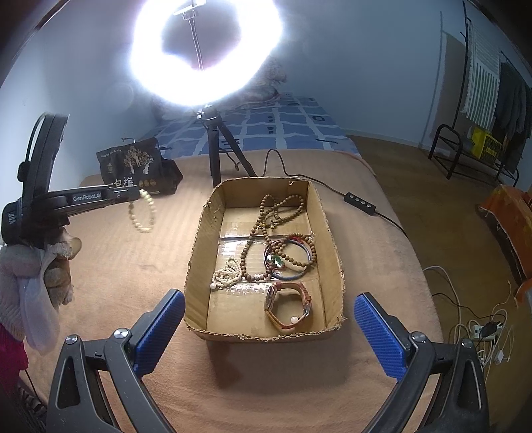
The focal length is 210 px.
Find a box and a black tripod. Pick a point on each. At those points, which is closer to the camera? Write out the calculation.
Box: pixel (222, 314), depth ≈ 24.8 cm
Black tripod: pixel (213, 122), depth ≈ 34.0 cm
Depths: 24.8 < 34.0
Closer: box
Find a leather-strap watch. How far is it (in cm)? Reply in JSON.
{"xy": [278, 286], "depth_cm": 25.1}
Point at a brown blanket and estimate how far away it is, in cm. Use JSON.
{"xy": [322, 385], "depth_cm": 18.6}
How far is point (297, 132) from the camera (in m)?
0.713
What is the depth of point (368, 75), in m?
1.120
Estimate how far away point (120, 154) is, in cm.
37.7
